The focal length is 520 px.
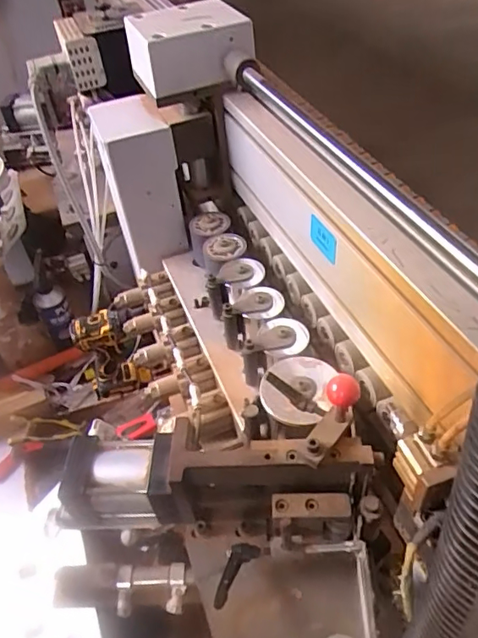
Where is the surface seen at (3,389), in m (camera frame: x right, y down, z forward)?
(-0.509, 0.154, 1.123)

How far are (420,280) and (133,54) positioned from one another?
1.949ft

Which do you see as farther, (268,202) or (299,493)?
(268,202)

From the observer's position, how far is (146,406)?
1.017 meters

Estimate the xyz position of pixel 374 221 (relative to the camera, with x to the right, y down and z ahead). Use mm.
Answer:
(142, -102, 543)

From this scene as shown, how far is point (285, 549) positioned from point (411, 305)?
0.877ft

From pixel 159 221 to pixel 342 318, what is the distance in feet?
1.312

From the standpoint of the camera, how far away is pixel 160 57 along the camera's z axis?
69.9cm

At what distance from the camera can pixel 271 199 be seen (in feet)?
2.429

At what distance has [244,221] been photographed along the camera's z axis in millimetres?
891

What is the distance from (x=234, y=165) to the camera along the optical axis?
83.4 cm

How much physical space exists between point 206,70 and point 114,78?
10.35 inches

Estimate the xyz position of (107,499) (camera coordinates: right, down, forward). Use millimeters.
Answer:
(-141, 195, 560)

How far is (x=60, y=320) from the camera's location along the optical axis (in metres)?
1.117

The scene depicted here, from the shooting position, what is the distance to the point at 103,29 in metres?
0.877

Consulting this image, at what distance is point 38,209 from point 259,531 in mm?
1283

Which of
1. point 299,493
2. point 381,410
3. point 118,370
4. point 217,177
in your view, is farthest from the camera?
point 118,370

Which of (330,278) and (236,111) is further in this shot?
(236,111)

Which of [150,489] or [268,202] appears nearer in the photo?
[150,489]

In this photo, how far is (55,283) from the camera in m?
1.104

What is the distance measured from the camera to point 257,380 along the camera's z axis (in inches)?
28.00

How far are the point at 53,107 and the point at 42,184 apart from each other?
1.234 feet

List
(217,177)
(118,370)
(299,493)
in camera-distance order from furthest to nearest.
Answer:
(118,370)
(217,177)
(299,493)
